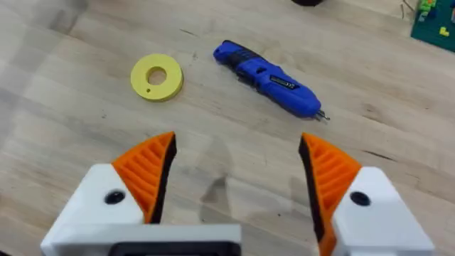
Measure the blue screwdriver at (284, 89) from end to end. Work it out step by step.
Physical span ≈ 21.9 cm
Opposite edges: (217, 47), (325, 115)
Apparent span = sqrt((325 - 217)^2 + (115 - 47)^2) = 128 px
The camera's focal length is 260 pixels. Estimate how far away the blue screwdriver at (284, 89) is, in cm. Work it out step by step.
Distance = focal length * physical span / apparent span = 260 * 21.9 / 128 = 44.5 cm
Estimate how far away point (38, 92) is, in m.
0.46
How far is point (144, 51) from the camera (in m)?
0.48
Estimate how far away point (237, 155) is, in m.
0.43
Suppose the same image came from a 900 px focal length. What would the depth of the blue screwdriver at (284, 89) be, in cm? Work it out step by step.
Distance = focal length * physical span / apparent span = 900 * 21.9 / 128 = 154.0 cm
